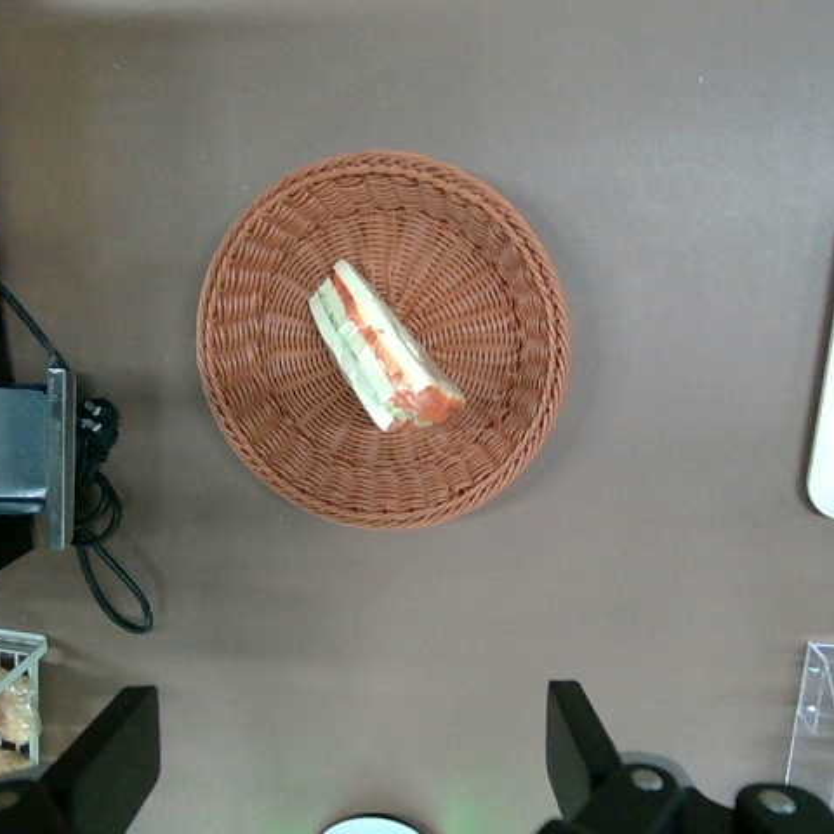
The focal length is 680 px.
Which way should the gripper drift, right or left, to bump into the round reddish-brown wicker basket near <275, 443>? Left.
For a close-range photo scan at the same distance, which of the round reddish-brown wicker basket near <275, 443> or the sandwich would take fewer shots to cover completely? The sandwich.
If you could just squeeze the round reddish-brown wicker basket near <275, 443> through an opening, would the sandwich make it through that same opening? Yes.
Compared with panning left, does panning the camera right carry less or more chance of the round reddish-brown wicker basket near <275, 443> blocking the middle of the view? Less.
